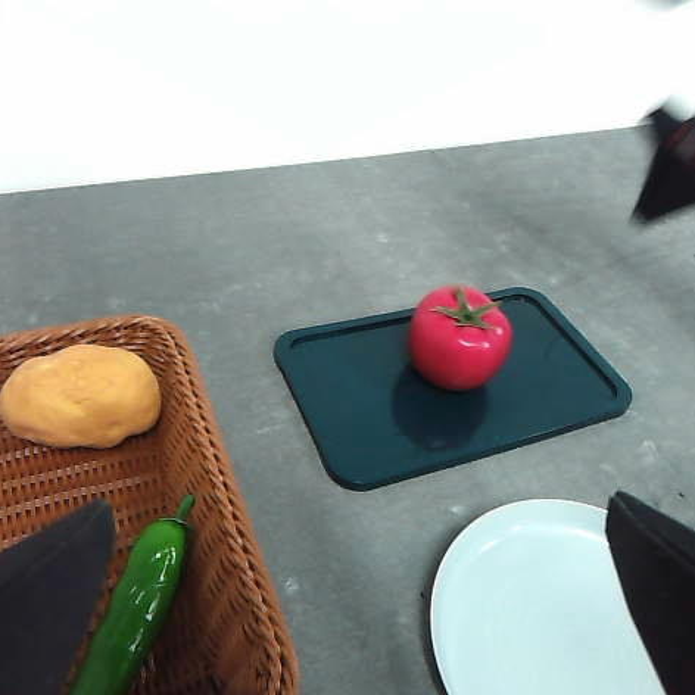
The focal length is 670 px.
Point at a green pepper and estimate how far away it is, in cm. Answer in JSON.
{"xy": [139, 604], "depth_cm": 34.5}
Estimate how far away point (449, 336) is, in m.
0.496
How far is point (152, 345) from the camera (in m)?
0.460
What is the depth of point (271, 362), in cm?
53.9
